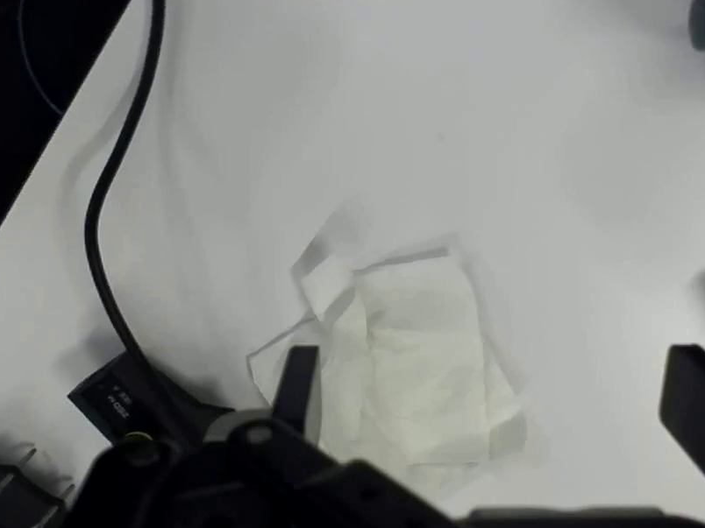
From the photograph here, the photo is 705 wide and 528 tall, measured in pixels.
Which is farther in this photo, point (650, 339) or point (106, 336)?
point (106, 336)

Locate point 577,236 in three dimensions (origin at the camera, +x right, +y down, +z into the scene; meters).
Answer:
(0.117, -0.014, 0.330)

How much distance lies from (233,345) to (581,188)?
0.205m

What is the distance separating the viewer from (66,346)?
0.371m

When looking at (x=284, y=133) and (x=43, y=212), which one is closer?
(x=284, y=133)

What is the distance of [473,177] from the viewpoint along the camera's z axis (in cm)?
32.7

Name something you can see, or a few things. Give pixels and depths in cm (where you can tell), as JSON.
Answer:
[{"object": "tissue", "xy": [423, 367], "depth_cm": 35.3}, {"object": "white table", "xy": [511, 140], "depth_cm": 32.1}, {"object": "black cable", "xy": [92, 223]}, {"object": "black connector", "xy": [135, 401], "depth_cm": 34.4}]

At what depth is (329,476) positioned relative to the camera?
0.096 meters

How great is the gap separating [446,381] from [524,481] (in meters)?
0.078

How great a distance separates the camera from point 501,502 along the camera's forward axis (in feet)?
1.222

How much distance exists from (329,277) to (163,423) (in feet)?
0.386

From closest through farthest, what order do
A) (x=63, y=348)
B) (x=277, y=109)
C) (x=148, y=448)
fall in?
(x=148, y=448) < (x=277, y=109) < (x=63, y=348)

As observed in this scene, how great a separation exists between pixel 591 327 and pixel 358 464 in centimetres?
27.3

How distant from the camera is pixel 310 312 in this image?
1.158 ft

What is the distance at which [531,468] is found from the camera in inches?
14.35

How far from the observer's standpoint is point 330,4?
31.2 cm

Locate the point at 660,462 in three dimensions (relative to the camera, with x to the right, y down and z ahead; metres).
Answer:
(0.175, 0.113, 0.357)

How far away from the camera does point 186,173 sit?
340 mm
